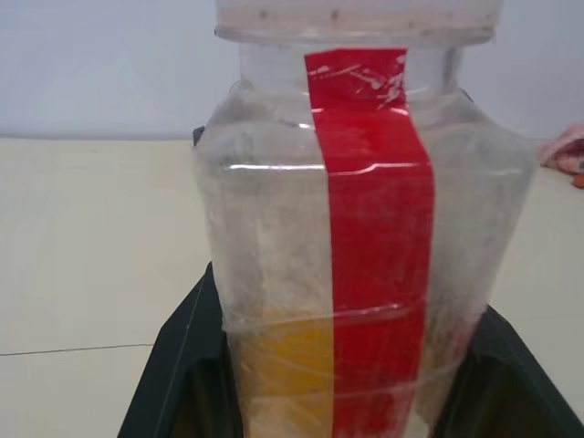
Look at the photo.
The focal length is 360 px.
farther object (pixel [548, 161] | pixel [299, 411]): pixel [548, 161]
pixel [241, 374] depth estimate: 0.066 m
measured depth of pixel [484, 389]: 0.064 m
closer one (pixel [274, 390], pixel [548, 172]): pixel [274, 390]
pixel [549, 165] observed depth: 0.482 m
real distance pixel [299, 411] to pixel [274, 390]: 0.006 m
